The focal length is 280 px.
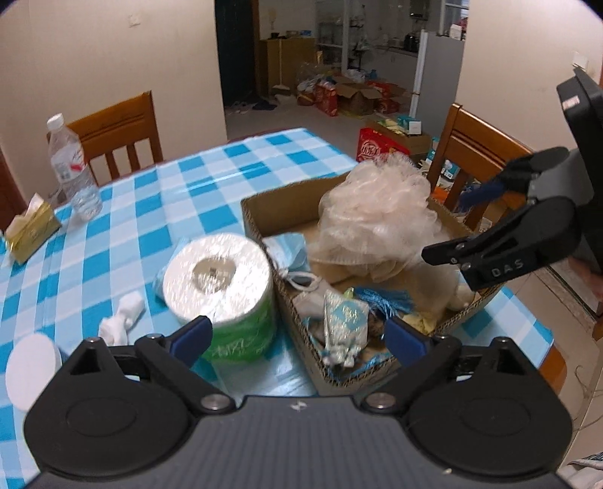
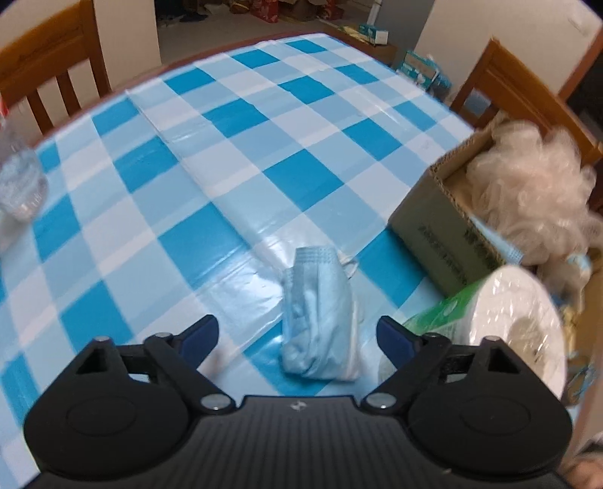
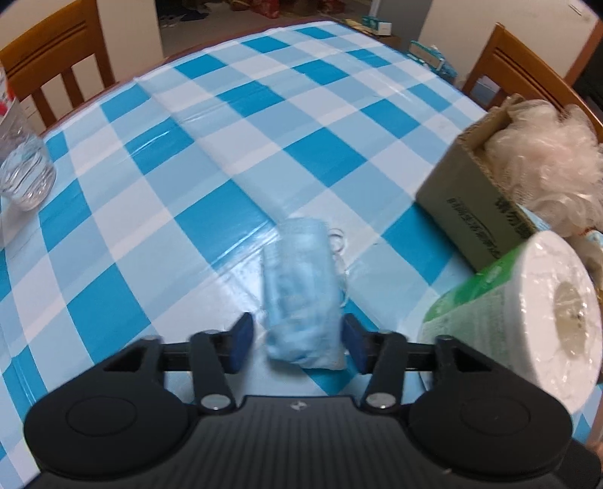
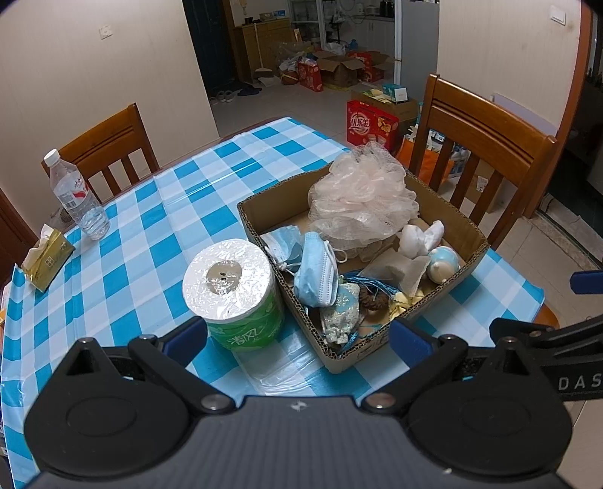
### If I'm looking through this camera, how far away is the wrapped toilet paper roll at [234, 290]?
10.8 inches from the camera.

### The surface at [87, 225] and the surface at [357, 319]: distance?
Best guess: 21.7 inches.

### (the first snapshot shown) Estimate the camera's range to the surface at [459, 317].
The depth is 9.4 inches.

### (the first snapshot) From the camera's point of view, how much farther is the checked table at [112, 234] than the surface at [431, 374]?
Roughly 14.0 inches farther from the camera.

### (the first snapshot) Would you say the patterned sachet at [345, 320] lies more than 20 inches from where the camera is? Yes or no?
No.

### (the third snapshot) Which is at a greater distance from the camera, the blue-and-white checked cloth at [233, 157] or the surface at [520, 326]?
The blue-and-white checked cloth at [233, 157] is further away.

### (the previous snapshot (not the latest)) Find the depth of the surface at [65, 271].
It's about 6.6 inches away.

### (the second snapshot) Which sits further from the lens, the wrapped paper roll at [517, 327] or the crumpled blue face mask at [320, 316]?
Probably the crumpled blue face mask.

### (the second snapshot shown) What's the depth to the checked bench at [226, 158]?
Roughly 9.9 inches.

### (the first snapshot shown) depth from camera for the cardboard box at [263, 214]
Maybe 14.7 inches.

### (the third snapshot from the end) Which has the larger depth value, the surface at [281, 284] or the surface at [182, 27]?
the surface at [182, 27]

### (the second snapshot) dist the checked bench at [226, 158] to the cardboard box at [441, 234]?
Roughly 7.9 inches.

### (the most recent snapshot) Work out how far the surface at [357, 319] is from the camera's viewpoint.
Somewhere near 11.9 inches.

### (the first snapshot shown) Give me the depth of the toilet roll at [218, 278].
Close to 9.3 inches.

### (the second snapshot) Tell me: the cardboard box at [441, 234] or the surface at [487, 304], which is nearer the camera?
Pretty sure it's the surface at [487, 304].

